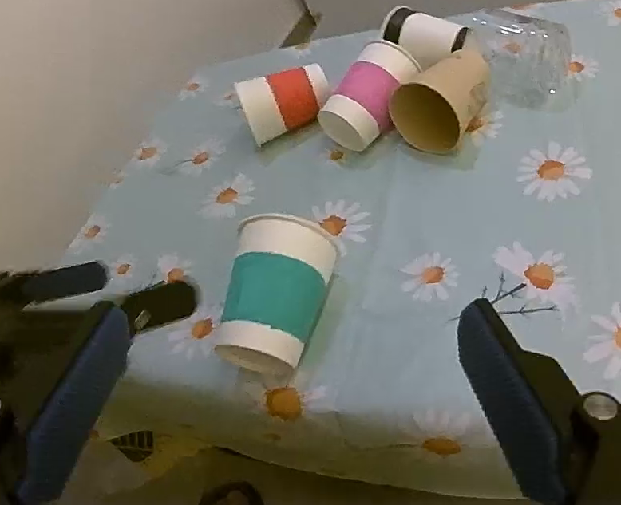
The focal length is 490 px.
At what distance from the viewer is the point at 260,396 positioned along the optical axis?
0.322 meters

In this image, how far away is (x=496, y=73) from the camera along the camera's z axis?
1.321ft

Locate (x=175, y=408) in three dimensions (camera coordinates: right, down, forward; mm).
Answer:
(-110, 132, 383)

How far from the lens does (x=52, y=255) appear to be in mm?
830

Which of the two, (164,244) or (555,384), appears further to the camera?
(164,244)

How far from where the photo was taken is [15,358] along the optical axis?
0.157 m

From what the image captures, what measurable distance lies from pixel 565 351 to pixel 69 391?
0.859 feet

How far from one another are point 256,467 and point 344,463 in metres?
0.431

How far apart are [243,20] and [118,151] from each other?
679 mm

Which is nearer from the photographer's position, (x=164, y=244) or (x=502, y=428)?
(x=502, y=428)

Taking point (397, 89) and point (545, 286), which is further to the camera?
point (397, 89)

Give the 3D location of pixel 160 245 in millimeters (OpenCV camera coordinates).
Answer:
(-148, -5, 472)

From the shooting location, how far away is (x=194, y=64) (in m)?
1.191

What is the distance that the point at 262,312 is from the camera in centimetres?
29.7

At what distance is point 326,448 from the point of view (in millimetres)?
328

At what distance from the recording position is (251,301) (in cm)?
30.0

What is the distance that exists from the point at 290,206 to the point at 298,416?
0.198m

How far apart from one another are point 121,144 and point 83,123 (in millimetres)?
113

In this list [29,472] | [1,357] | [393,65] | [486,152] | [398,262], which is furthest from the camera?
[393,65]

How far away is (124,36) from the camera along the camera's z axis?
0.965 m

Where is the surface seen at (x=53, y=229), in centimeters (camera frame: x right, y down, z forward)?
(-48.1, -3.1, 83.4)

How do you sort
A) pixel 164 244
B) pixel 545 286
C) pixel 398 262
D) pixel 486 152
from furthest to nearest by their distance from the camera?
pixel 164 244 > pixel 486 152 > pixel 398 262 > pixel 545 286

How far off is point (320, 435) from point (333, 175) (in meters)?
0.231
